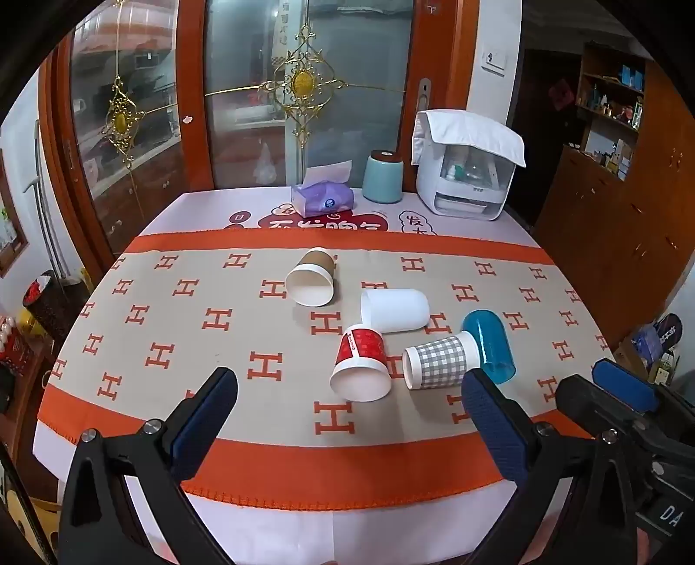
<question>Check this for me: is the brown paper cup near column 309, row 281 wider than 0.2 m? Answer yes or no.</question>
<answer>no</answer>
<question>Horizontal centring check: should the blue translucent cup near column 483, row 324 move left or right, with the camera held still?</question>
<answer>left</answer>
<question>The blue translucent cup near column 483, row 324 stays where it is. Does the brown paper cup near column 309, row 281 need to be moved left or right to reach it?</question>
<answer>right</answer>
